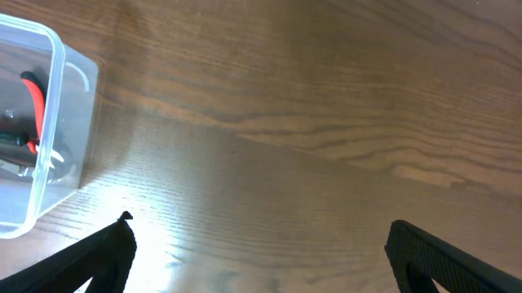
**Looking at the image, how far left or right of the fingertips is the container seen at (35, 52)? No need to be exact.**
Left: 10 inches.

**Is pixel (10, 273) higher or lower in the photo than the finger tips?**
Lower.

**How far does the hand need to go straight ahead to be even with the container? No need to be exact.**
About 10 inches.

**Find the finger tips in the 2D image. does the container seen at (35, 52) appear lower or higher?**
Higher.

